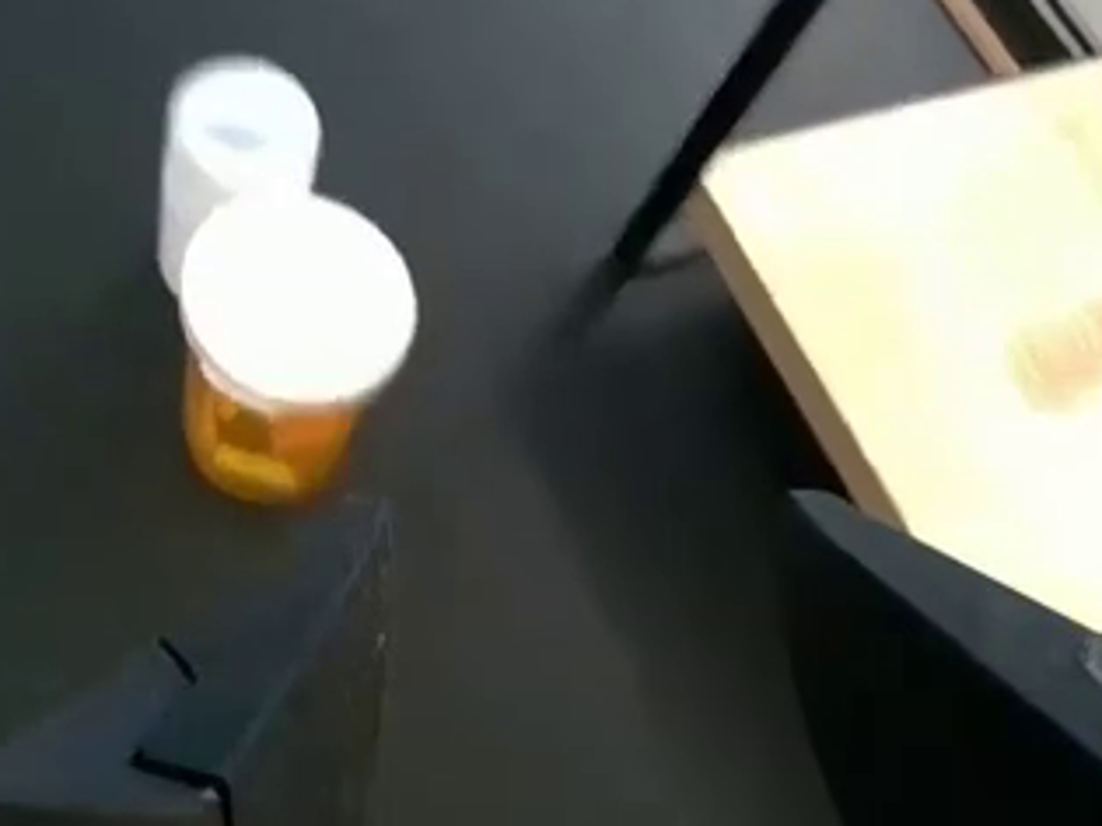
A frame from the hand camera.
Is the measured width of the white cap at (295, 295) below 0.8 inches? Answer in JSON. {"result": false}
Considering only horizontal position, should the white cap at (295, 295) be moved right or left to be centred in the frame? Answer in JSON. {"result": "right"}
